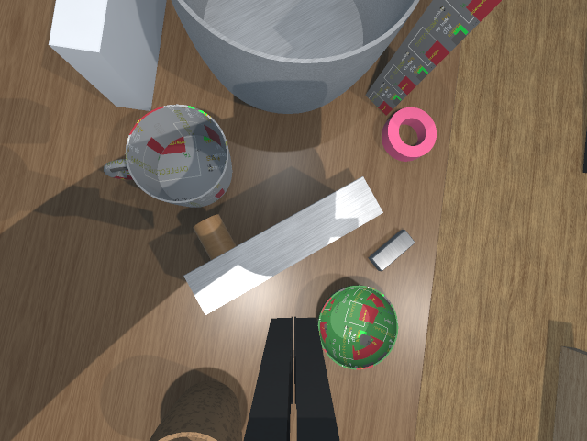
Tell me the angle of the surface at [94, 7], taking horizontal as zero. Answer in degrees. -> 0
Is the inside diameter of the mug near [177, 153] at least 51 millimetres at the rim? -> yes
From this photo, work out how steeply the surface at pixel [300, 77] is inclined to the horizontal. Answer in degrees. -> 88
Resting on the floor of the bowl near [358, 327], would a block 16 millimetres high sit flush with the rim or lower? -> yes
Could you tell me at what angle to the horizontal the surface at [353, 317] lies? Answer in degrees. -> 0
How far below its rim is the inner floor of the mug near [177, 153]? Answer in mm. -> 66
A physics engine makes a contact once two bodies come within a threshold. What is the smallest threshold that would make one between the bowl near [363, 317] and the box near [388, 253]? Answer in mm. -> 25
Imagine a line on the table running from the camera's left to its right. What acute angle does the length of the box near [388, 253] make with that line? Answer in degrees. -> 39
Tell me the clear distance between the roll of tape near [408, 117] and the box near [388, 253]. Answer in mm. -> 81
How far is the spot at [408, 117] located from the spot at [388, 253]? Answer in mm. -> 154
